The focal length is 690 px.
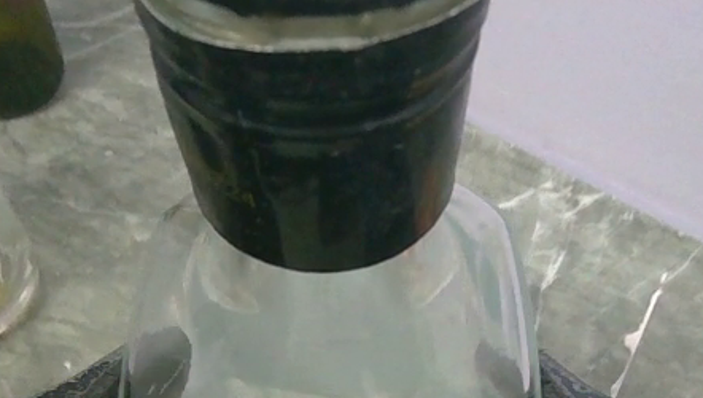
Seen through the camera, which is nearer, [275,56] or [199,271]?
[275,56]

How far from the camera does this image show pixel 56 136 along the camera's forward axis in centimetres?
42.5

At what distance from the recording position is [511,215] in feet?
1.366

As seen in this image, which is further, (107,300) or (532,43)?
(532,43)

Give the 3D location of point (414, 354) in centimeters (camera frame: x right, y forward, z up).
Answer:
(0.9, 10.1, -2.3)

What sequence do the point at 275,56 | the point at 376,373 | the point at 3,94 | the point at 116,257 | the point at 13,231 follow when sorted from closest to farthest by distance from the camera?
the point at 275,56
the point at 376,373
the point at 13,231
the point at 116,257
the point at 3,94

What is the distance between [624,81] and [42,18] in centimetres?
33.3

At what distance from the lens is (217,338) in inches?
4.10

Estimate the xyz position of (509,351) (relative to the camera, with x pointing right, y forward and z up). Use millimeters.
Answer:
(26, 109, -25)

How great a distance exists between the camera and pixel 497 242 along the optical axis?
4.69 inches

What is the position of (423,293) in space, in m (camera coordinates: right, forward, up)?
(0.011, 0.103, -0.014)

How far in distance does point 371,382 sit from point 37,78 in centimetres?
38.4

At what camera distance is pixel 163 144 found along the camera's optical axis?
42.7 centimetres

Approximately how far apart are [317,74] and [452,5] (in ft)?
0.046

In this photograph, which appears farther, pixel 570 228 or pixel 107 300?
pixel 570 228

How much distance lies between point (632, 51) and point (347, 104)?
34.8 centimetres

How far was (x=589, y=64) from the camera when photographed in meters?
0.392

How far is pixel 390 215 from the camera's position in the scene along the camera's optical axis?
0.280 ft

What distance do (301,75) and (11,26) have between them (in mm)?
378

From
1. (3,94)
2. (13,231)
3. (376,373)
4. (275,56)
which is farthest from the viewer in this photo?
(3,94)

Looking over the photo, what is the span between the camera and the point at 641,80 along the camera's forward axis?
380 millimetres

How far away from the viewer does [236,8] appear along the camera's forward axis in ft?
0.198
